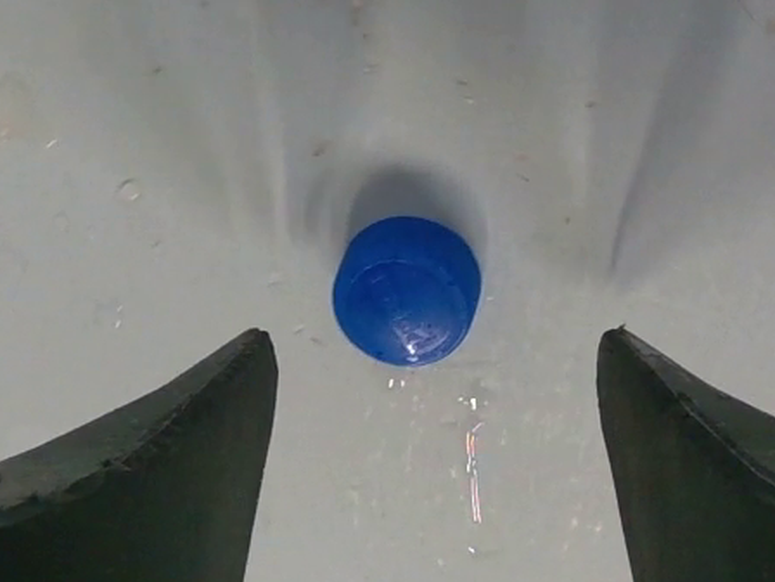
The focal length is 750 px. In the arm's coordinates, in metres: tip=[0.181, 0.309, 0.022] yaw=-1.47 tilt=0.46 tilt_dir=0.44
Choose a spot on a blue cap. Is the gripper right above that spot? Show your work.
Blue cap: pixel (403, 293)
Where the gripper would land: (437, 344)
Gap right in the picture ≈ -0.007 m
Gap up in the picture ≈ 0.011 m
Picture right, in the arm's axes = (cos(yaw), sin(yaw)) = (cos(-1.47), sin(-1.47)) = (0.101, -0.995)
Picture up, in the arm's axes = (-sin(yaw), cos(yaw)) = (0.995, 0.101)
Move = gap right × picture right + gap up × picture up = -0.007 × (0.101, -0.995) + 0.011 × (0.995, 0.101) = (0.010, 0.008) m
Goal = tip + move = (0.181, 0.309) + (0.010, 0.008) = (0.191, 0.317) m
Distance to move = √(0.010² + 0.008²) = 0.013 m
Lined up (within 0.02 m)? 0.013 < 0.02, so yes
